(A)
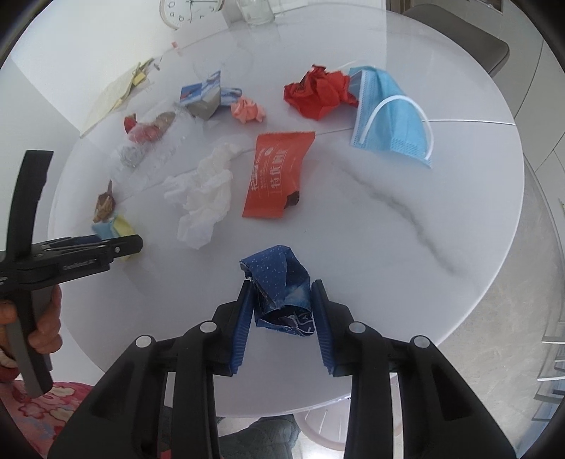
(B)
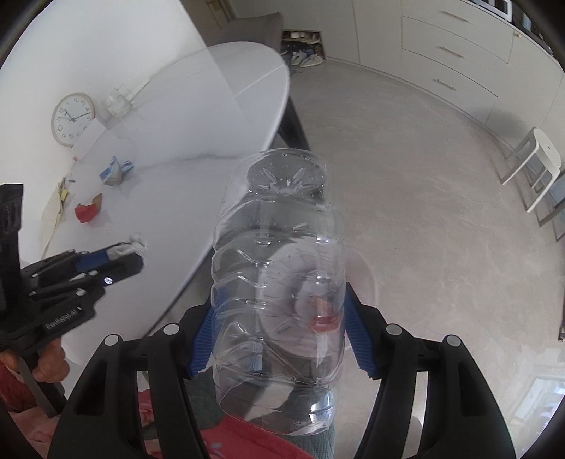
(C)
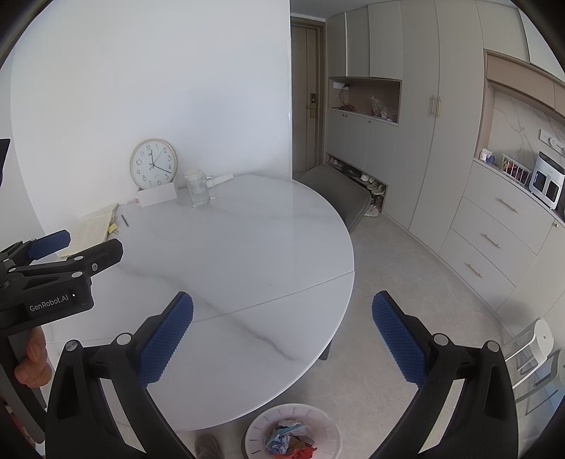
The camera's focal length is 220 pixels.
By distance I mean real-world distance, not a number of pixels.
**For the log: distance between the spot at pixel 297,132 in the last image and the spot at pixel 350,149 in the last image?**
84.0 cm

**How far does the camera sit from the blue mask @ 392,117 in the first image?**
15.0 cm

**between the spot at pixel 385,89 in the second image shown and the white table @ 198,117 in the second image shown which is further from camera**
the spot at pixel 385,89 in the second image shown

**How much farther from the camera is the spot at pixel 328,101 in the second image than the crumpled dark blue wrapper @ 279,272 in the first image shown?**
126.4 cm

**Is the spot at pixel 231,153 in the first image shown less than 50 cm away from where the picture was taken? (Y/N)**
Y

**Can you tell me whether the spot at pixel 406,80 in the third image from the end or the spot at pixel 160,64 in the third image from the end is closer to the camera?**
the spot at pixel 406,80 in the third image from the end

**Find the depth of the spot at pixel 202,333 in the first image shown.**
7.1 cm

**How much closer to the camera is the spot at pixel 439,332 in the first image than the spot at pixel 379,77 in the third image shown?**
144.1 cm

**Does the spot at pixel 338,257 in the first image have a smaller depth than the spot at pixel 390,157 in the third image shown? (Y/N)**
Y

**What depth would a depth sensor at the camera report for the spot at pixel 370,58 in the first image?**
23.9 cm

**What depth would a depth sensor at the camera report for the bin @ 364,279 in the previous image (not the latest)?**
43.8 cm

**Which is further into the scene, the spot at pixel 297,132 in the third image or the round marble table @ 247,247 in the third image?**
the spot at pixel 297,132 in the third image

